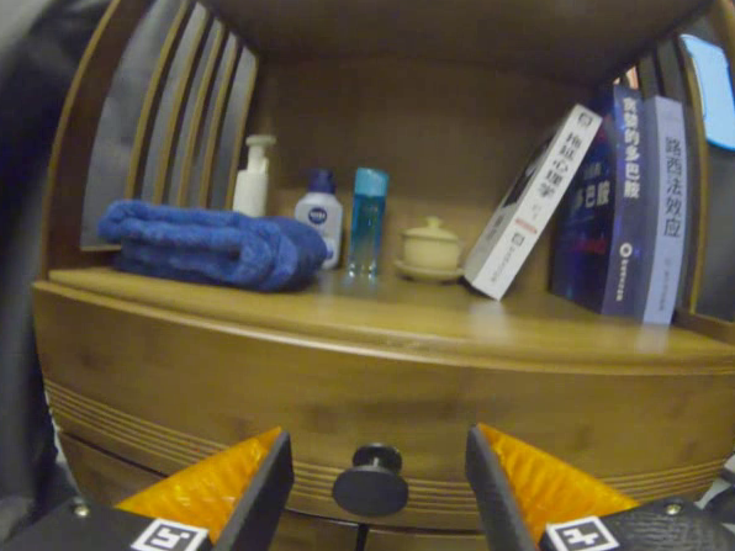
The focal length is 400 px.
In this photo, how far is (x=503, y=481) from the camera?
0.329ft

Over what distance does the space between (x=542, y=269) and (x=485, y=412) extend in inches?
15.38

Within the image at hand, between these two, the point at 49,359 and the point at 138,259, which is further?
the point at 138,259

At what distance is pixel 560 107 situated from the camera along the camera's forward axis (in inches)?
20.25

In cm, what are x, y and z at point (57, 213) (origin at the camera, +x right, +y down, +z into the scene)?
(-24.1, -5.6, 24.2)

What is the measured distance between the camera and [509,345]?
20.7 centimetres

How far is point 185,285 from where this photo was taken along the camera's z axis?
0.28 meters

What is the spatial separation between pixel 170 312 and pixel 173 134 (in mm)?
265

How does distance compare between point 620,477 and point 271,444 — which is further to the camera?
point 620,477

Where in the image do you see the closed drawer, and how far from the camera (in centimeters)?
(205, 388), 21.2 centimeters

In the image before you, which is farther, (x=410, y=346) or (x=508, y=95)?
(x=508, y=95)

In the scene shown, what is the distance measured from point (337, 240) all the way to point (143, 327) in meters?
0.32

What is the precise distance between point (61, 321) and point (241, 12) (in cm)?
46.2

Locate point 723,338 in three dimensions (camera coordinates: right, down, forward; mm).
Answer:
(280, 56, 223)

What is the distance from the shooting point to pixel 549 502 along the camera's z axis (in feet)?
0.28

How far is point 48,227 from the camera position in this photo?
236 millimetres

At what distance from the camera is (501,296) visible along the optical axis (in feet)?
1.25

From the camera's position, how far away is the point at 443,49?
0.48m
